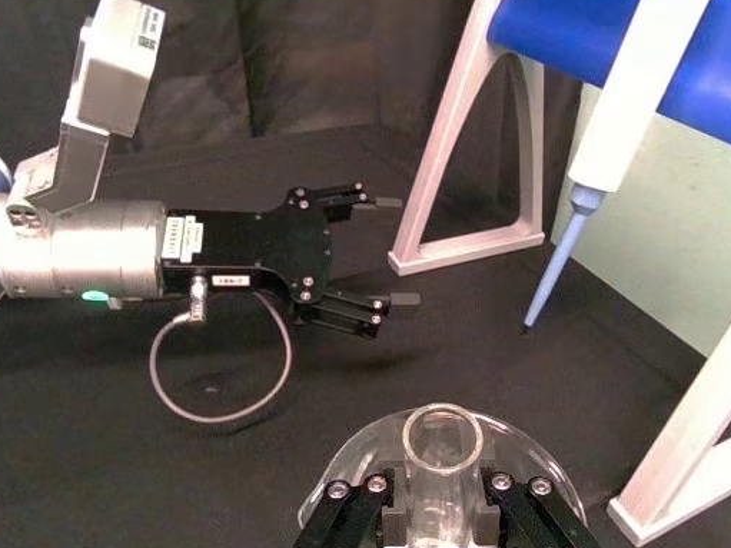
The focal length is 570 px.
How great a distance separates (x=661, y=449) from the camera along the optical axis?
0.292 m

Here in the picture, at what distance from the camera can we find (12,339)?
1.407 ft

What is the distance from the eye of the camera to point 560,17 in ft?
1.154

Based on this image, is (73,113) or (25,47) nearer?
(73,113)

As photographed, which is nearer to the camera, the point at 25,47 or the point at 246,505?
the point at 246,505

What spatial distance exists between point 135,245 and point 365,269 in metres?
0.245

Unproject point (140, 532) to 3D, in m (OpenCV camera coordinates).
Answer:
(-0.121, 0.140, 0.312)

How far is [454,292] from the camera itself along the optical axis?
0.496 metres

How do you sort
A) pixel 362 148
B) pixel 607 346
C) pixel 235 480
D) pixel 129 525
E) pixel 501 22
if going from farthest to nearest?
1. pixel 362 148
2. pixel 607 346
3. pixel 501 22
4. pixel 235 480
5. pixel 129 525

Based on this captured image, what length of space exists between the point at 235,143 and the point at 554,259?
52.6 centimetres

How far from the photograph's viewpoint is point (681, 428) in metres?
0.281

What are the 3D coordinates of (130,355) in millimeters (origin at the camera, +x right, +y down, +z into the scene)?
(-171, 59, 419)

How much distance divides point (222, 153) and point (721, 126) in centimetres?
58.6

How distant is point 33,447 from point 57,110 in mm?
444

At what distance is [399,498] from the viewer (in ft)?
0.459

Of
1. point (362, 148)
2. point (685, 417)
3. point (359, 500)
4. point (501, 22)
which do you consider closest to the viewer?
point (359, 500)

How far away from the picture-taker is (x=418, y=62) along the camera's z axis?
0.777m

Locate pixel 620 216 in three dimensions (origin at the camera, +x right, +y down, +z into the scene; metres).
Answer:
(0.390, -0.088, 0.842)

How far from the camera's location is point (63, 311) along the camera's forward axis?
0.457 m

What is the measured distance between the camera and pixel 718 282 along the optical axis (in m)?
0.719

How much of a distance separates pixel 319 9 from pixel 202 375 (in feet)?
1.691

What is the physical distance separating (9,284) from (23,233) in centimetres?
3.2

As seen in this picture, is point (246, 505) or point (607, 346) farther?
point (607, 346)
